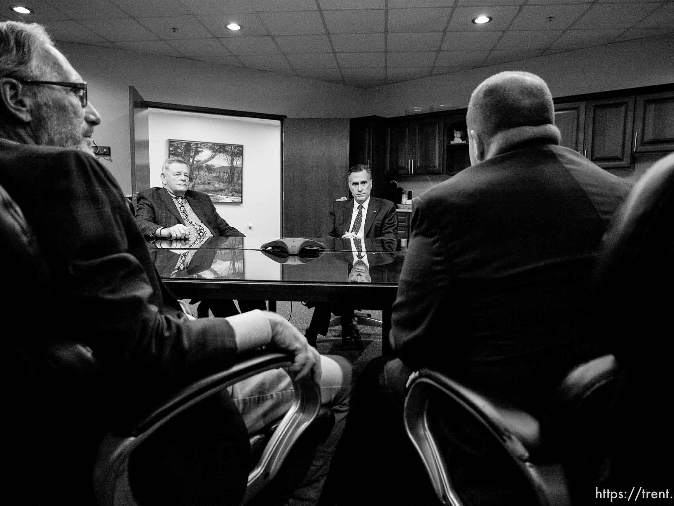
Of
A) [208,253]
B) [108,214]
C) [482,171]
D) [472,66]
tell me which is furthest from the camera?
[472,66]

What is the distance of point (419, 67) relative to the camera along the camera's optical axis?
19.2 ft

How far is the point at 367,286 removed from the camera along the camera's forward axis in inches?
47.4

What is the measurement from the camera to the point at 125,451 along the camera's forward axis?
621mm

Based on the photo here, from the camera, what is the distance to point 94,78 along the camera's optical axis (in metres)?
5.16

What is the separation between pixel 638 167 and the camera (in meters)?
4.90

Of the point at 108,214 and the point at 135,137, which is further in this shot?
the point at 135,137

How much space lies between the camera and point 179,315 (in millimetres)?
879

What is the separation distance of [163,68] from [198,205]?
10.0ft

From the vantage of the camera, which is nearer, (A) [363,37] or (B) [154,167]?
(A) [363,37]

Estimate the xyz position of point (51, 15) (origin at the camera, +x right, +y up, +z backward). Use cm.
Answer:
(-282, 234, -426)

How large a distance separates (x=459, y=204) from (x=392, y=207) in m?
3.00

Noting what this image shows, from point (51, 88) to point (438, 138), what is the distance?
552 cm

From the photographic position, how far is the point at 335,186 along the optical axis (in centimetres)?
618

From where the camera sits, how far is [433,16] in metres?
4.22

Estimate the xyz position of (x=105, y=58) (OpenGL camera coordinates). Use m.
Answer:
(-2.78, 2.34, -5.20)

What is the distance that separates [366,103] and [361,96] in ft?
0.43

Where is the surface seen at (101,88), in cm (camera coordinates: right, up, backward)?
(-283, 197, -519)

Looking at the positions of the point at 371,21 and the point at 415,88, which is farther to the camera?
the point at 415,88

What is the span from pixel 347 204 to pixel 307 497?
9.70 feet

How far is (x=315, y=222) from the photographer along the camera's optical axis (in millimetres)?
6254

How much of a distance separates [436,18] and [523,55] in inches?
68.8

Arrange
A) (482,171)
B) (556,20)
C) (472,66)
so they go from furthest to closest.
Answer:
(472,66) > (556,20) > (482,171)
